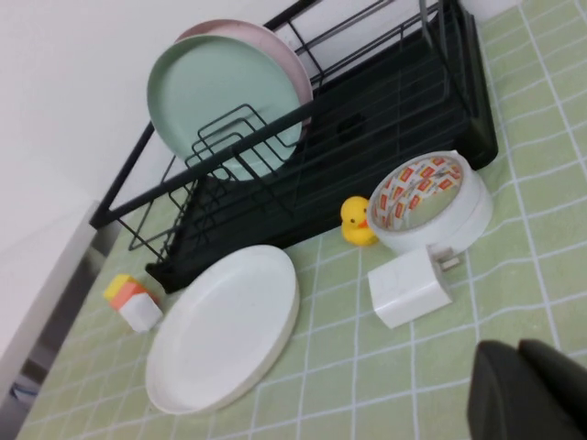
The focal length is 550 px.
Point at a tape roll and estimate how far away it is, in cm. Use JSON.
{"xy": [433, 202], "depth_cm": 48.4}
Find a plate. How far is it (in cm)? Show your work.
Pixel: (225, 332)
Edges: (165, 411), (284, 253)
Apparent size = √((284 − 165)² + (411 − 253)²) = 198 px
Actual size ≈ 18.5 cm
Depth = focal length × actual size ÷ apparent size = 550 × 18.5 ÷ 198 = 51.4 cm
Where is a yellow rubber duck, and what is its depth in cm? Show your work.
Pixel: (358, 233)
Edges: (350, 198), (362, 245)
Apparent size = √((362 − 350)² + (245 − 198)²) = 49 px
Actual size ≈ 4.4 cm
Depth = focal length × actual size ÷ apparent size = 550 × 4.4 ÷ 49 = 49.4 cm
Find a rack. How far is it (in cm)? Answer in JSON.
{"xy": [408, 98], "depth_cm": 57.2}
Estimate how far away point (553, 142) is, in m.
0.448
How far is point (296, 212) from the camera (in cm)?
57.1
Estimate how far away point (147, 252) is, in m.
0.788
